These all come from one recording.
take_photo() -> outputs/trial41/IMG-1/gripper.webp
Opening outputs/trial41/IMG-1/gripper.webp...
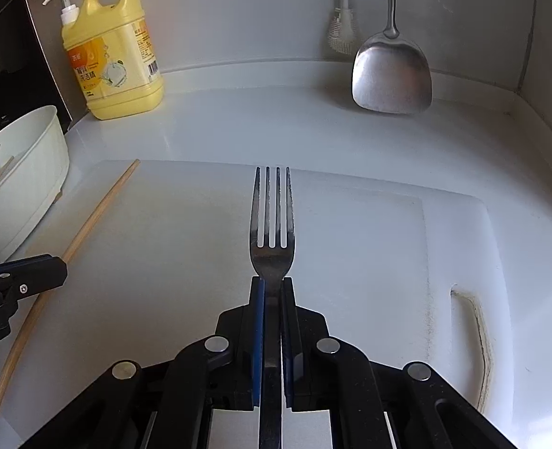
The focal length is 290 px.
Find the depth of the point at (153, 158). 29.2cm
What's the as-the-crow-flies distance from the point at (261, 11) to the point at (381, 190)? 29.8cm
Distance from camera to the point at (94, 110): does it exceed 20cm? yes
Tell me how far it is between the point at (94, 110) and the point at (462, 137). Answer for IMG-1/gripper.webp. 52.2cm
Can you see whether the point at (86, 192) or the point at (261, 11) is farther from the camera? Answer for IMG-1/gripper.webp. the point at (261, 11)
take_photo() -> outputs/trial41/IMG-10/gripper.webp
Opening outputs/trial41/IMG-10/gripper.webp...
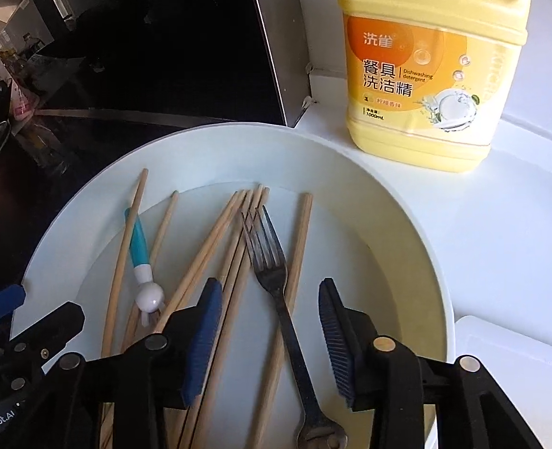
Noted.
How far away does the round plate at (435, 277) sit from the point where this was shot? 12.0cm
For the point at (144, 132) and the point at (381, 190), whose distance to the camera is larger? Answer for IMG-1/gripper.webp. the point at (144, 132)
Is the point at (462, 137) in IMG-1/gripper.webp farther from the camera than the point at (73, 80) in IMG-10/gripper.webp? no
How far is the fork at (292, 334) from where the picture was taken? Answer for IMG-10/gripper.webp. 16.9cm
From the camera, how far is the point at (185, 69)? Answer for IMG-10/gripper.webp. 27.6cm
